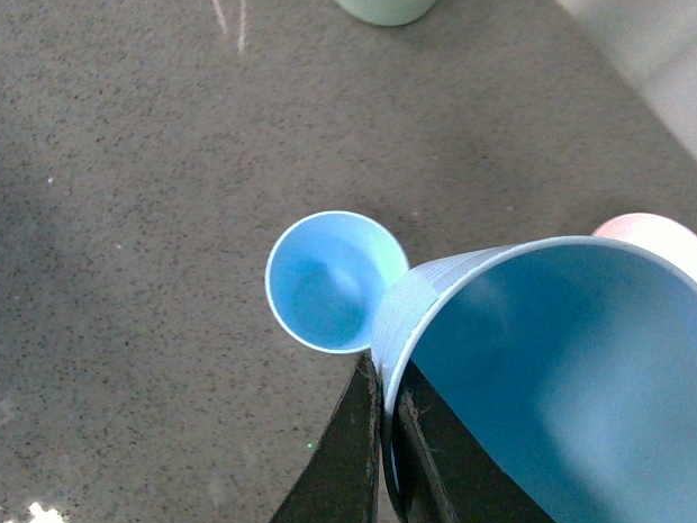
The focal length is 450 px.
1. what depth is the surface at (209,309) at
I need it in inches.
11.8 in
2. Estimate how far the surface at (687,415) lies from the surface at (333,495) in the physical scene. I need it in inches.
3.8 in
3. If I'm looking through this camera, how far away is the surface at (196,17), in inches?
14.1 in
4. Work out how far the surface at (103,386) is from the camera's viewpoint. I need it in inches.
10.9 in
